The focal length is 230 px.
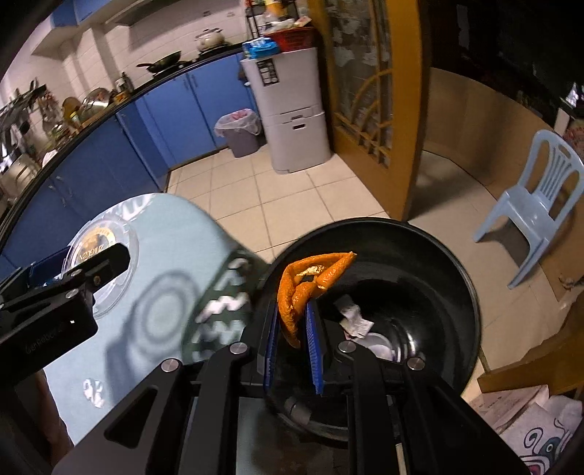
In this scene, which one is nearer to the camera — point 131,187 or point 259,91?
point 259,91

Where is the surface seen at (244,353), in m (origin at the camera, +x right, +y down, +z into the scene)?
(-0.017, 0.038, 0.073)

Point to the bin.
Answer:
[453, 278]

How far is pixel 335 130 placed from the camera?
1.155 meters

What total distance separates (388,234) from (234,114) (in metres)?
1.599

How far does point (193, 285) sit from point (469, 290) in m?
0.253

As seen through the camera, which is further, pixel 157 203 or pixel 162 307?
pixel 157 203

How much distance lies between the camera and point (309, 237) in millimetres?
232

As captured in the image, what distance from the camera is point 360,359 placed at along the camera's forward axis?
0.070 meters

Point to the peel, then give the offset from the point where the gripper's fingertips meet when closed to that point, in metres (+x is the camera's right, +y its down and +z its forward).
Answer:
(310, 278), offset (0.010, -0.018, 0.005)

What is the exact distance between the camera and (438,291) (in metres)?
0.207

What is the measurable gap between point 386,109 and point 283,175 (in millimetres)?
743

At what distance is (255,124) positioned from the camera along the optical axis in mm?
1369

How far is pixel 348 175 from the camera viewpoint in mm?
1164

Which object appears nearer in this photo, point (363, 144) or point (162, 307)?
point (162, 307)

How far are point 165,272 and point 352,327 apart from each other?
0.290 meters

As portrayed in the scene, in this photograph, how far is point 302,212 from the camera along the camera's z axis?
1.056 m

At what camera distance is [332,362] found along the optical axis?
0.240 ft

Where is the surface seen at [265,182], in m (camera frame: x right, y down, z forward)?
(-0.156, -0.384, 1.268)
